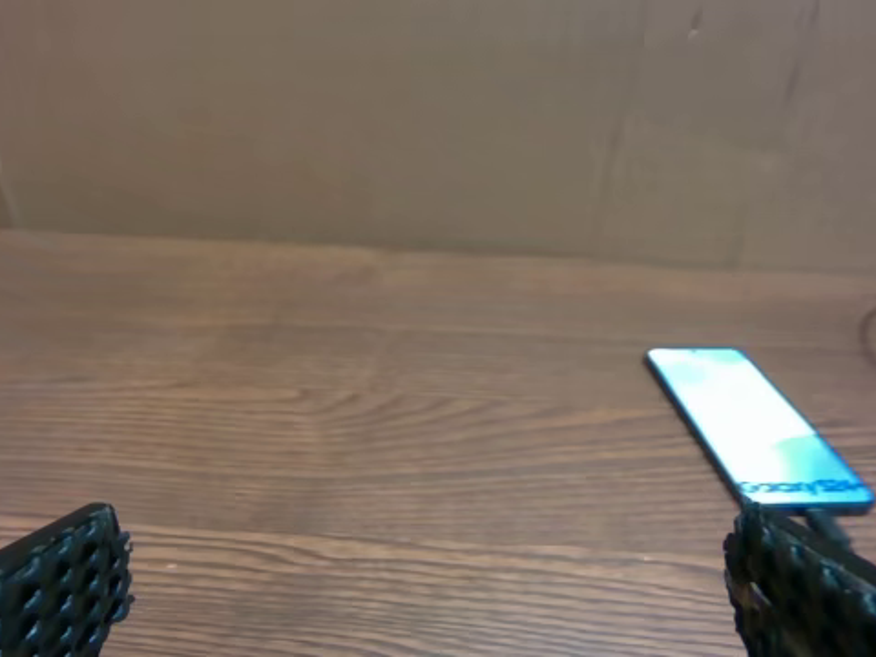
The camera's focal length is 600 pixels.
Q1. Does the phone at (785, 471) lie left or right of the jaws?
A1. right

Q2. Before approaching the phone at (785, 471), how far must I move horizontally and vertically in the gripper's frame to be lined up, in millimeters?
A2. 216 millimeters right and 151 millimeters down

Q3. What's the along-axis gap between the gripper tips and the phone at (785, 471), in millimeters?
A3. 198 millimeters

